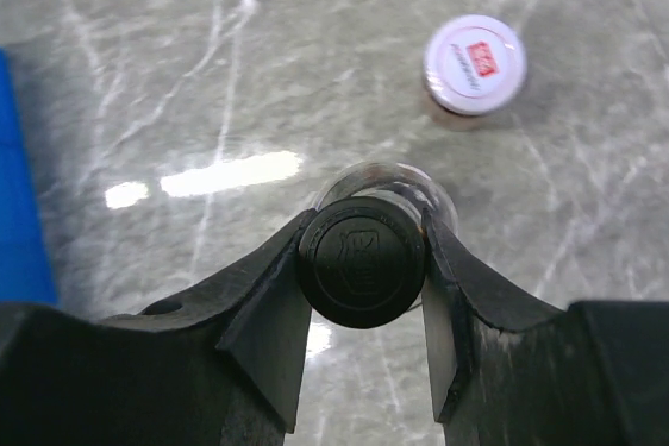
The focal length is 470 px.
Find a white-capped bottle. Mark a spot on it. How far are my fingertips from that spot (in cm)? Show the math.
Where the fingertips would meet: at (367, 223), depth ≈ 14.9 cm
White-capped bottle: at (474, 66), depth ≈ 28.7 cm
Forward = object depth − fingertip depth = 28.7 − 14.9 = 13.8 cm
Right of the fingertips ≈ 6.1 cm
Down from the fingertips ≈ -7.9 cm
Distance = √(forward² + right² + down²) = √(13.8² + 6.1² + (-7.9)²) = 17.0 cm
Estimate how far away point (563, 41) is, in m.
0.382
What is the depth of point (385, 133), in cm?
38.3
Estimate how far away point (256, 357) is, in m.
0.079
